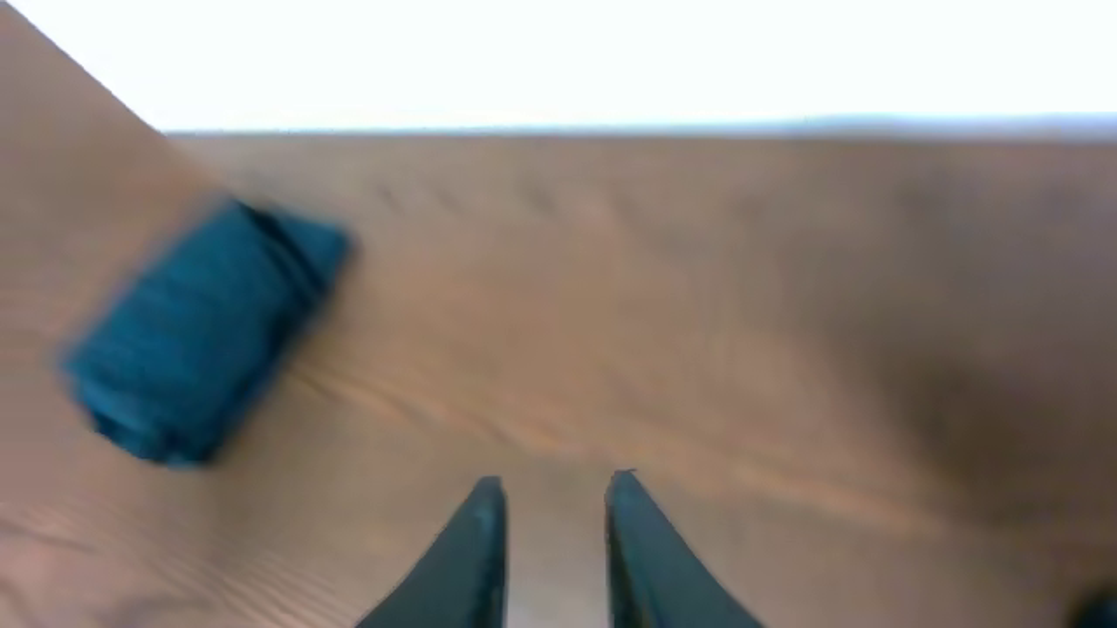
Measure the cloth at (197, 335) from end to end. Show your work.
Real span ≈ 26.9 cm
Opposite edges: (114, 440), (292, 216)
Span in the image = √((292 - 114)² + (440 - 216)²) = 286 px
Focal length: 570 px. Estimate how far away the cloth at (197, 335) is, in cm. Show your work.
Distance = focal length · real span / span in the image = 570 · 26.9 / 286 = 53.6 cm
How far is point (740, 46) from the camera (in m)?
0.46
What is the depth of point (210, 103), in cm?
77.3
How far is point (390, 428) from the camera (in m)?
0.48
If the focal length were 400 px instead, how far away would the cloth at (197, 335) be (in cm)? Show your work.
Distance = focal length · real span / span in the image = 400 · 26.9 / 286 = 37.6 cm
